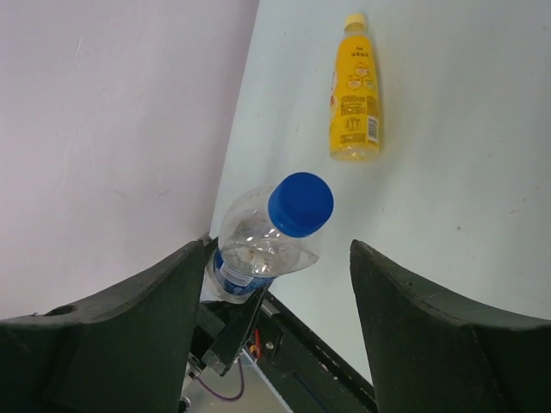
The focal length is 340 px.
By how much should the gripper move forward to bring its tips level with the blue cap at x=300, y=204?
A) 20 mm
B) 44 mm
A) 20 mm

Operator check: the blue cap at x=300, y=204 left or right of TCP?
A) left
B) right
B) right

